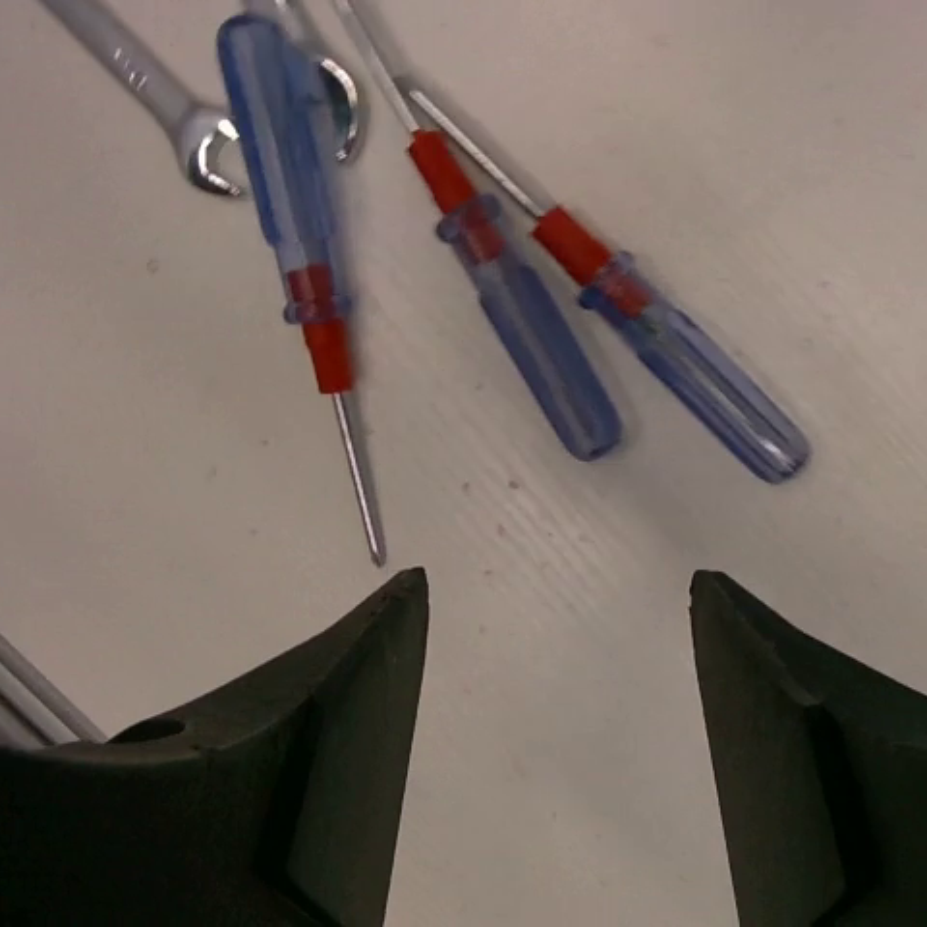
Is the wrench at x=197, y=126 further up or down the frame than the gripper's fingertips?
up
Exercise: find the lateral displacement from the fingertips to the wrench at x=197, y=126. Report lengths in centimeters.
left: 10.6 centimeters
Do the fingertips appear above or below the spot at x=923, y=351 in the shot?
below
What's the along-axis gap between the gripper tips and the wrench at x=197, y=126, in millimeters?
about 145 millimeters
